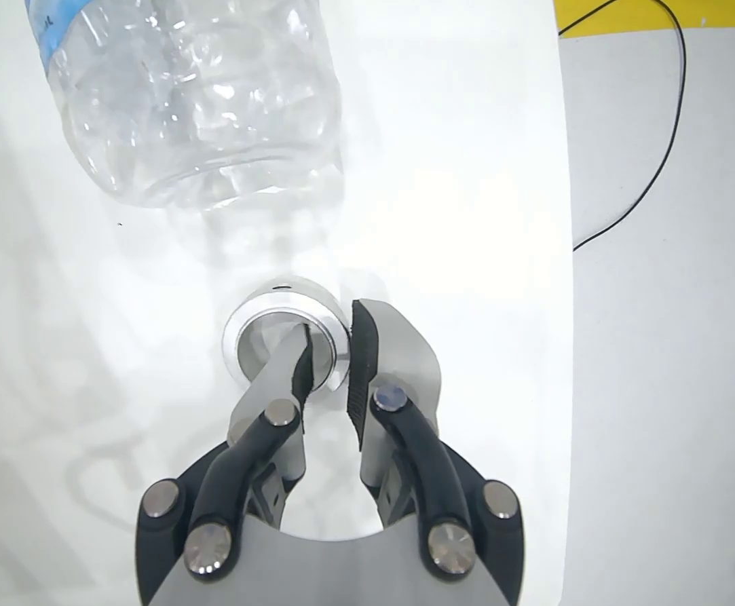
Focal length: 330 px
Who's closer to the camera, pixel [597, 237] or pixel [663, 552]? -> pixel [597, 237]
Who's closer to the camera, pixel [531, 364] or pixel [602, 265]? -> pixel [531, 364]
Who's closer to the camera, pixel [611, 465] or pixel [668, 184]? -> pixel [668, 184]
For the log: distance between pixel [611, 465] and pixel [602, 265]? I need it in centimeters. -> 54.9 centimeters
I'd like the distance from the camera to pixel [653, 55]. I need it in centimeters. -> 68.6 centimeters
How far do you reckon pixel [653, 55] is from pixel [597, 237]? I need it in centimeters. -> 41.0 centimeters
